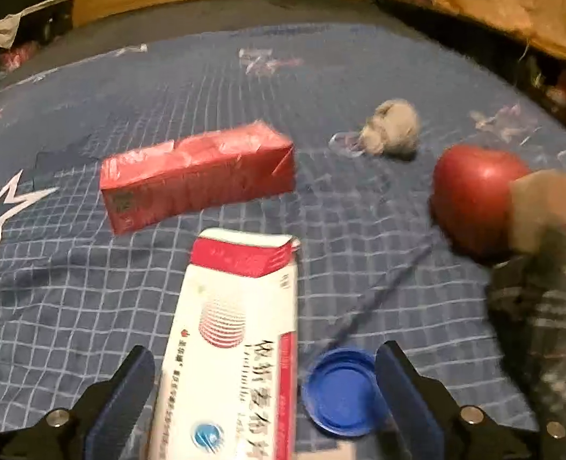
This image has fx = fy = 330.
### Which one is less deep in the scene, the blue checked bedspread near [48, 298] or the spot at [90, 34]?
The closer one is the blue checked bedspread near [48, 298].

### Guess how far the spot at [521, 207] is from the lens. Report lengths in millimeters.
The camera is 139 mm from the spot at [521, 207].

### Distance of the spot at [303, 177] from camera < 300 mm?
yes

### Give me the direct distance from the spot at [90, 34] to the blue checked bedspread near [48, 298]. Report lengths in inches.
It comes to 50.7 in.

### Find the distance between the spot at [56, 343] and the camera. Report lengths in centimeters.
About 13.9 cm from the camera.

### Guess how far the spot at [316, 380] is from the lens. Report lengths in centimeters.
Roughly 13.4 cm from the viewpoint.

